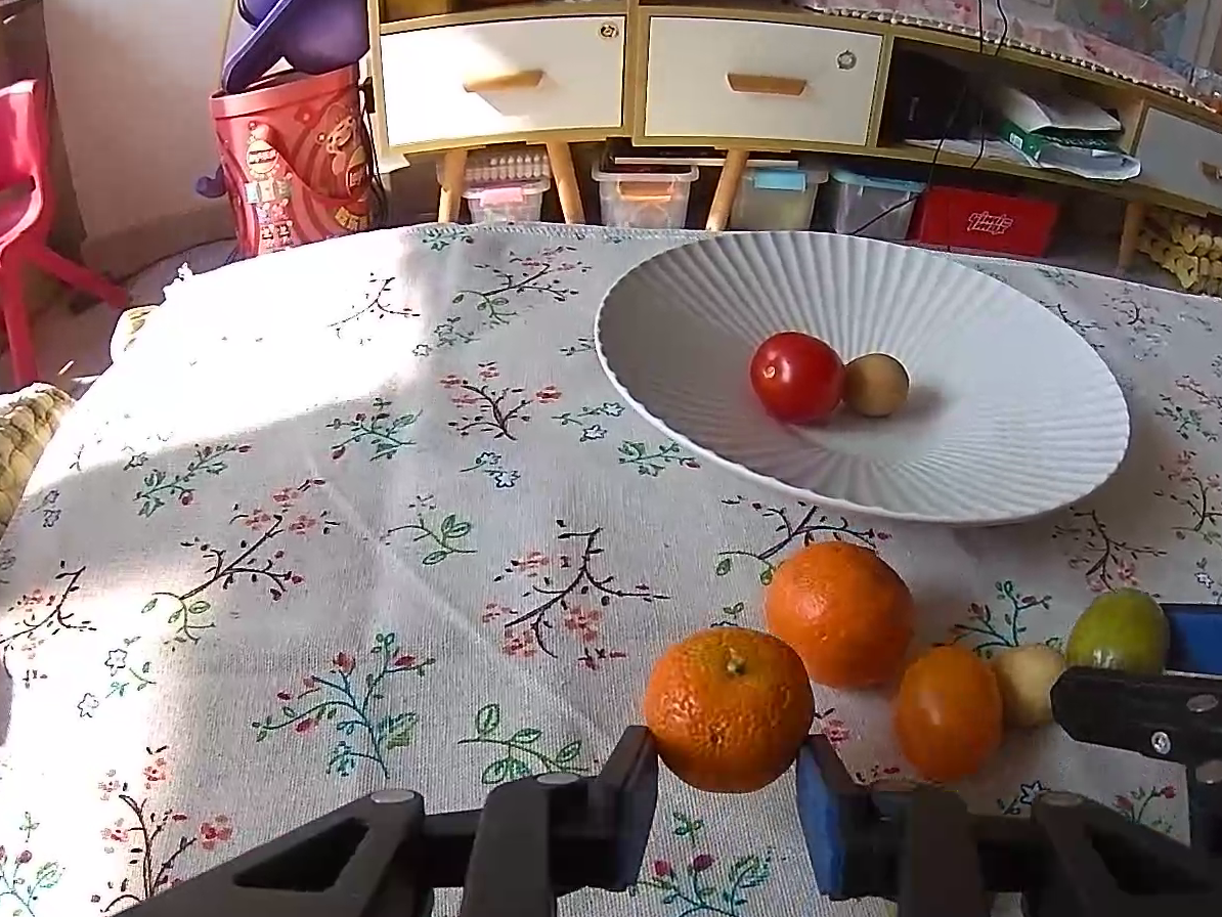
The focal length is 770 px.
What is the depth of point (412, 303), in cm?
34.4
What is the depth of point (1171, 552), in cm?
27.5
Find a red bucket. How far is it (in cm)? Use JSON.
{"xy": [296, 157], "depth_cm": 89.7}
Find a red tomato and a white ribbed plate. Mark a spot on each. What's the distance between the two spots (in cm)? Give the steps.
Red tomato: pixel (796, 374), depth: about 27.6 cm
White ribbed plate: pixel (1012, 425), depth: about 28.7 cm
Offset across the image: about 9.0 cm
Depth offset = 28.7 - 27.6 = 1.1 cm
Distance = sqrt(offset across the image^2 + depth offset^2) = sqrt(9.0^2 + 1.1^2) = 9.1 cm
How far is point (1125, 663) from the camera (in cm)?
16.4
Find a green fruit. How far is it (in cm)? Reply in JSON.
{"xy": [1120, 632], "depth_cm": 16.8}
